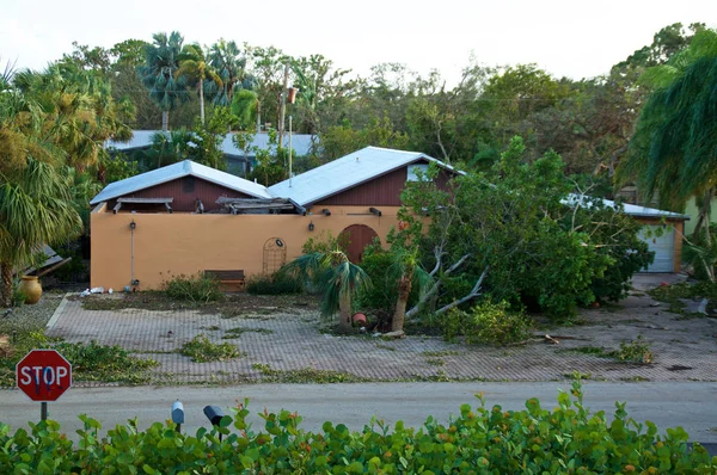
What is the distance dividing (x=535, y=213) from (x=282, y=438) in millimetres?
15065

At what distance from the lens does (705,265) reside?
23.3m

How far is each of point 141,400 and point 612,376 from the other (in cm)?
848

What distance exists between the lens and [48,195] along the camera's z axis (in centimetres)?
1792

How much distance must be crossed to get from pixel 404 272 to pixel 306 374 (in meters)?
4.40

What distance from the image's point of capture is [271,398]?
40.9 ft

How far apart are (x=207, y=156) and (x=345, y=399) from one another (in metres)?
30.6

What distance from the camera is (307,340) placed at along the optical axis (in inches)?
675

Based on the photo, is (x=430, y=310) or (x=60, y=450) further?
(x=430, y=310)

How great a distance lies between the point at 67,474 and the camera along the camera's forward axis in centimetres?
497

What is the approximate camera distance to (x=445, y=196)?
64.9 ft

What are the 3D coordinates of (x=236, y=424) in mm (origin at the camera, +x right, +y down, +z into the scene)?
(-871, 1330, 5461)

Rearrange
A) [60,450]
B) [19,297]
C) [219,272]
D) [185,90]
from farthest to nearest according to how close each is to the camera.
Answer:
[185,90] → [219,272] → [19,297] → [60,450]

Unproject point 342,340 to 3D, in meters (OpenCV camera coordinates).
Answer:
(-0.36, 2.31, 17.17)

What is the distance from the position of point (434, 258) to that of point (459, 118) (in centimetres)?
2400

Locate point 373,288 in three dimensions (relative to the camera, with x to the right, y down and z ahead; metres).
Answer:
(0.35, 1.19, 18.03)

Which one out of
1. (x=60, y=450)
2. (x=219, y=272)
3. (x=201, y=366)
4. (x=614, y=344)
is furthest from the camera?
(x=219, y=272)

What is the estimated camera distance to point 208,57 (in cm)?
5472

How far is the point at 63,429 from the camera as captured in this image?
1048cm

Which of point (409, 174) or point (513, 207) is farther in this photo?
point (409, 174)

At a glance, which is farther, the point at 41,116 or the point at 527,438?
the point at 41,116

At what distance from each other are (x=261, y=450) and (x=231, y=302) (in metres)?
17.3

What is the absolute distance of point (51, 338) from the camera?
16.4 meters
